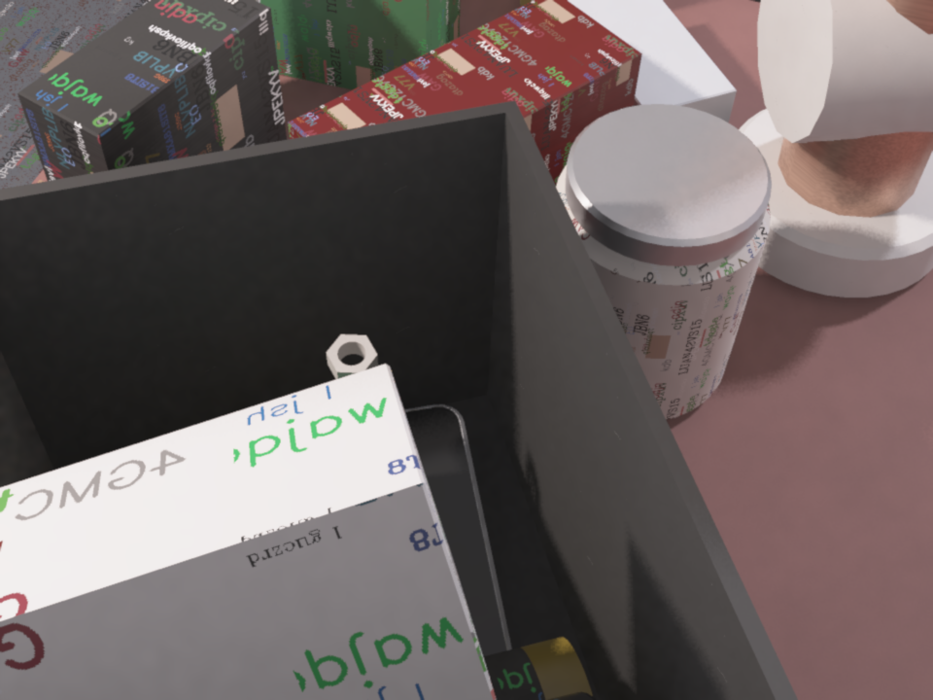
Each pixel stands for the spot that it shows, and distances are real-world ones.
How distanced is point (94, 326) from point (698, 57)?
36.1cm

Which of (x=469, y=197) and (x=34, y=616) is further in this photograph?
(x=469, y=197)

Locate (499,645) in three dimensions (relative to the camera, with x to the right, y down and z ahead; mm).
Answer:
(12, 108, 441)

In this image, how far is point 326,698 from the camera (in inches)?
12.03

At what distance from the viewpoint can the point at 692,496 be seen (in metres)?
0.33

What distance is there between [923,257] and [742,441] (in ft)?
0.44

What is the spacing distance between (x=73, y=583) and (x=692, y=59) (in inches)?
18.47

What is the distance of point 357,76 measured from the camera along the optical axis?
67.6 centimetres

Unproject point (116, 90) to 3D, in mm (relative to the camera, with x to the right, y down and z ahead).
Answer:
(-119, -88, 409)

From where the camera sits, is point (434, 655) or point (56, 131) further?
point (56, 131)

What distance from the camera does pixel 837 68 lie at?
1.632 ft

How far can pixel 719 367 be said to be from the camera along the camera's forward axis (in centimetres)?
53.5

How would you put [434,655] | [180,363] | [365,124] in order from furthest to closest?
[365,124]
[180,363]
[434,655]

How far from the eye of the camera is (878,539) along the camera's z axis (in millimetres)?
514

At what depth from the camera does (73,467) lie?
1.085ft

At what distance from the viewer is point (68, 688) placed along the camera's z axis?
289 mm

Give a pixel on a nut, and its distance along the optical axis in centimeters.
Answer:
[351, 347], 44.4 centimeters

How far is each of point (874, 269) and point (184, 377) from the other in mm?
326
